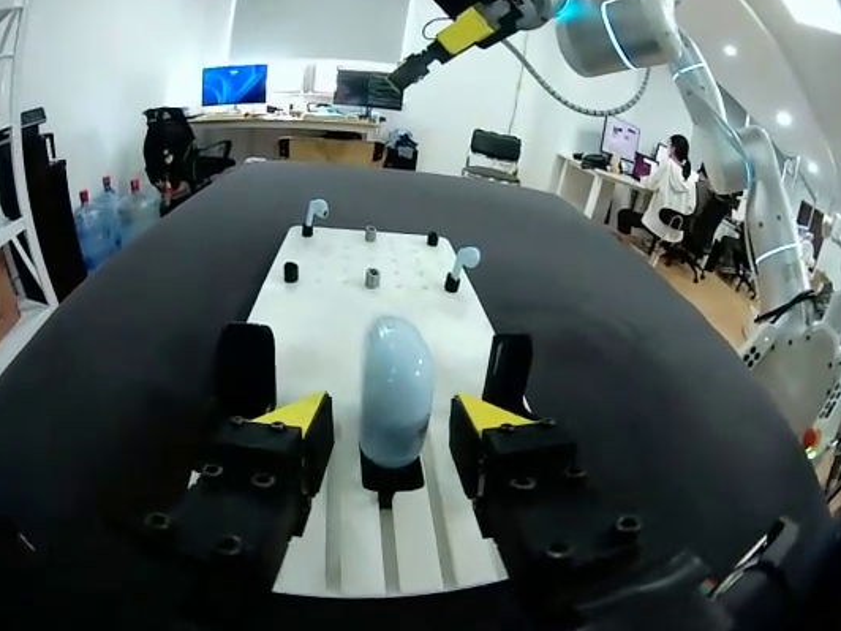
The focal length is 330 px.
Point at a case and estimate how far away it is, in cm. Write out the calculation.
Location: (394, 388)
Edge pixels: (360, 391), (433, 393)
Apparent size = sqrt((433 - 360)^2 + (393 - 391)^2) = 73 px
Real size ≈ 2.3 cm
Depth = focal length * real size / apparent size = 330 * 2.3 / 73 = 10.4 cm
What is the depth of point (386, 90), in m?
2.195
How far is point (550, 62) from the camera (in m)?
2.190
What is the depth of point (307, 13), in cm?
209.4
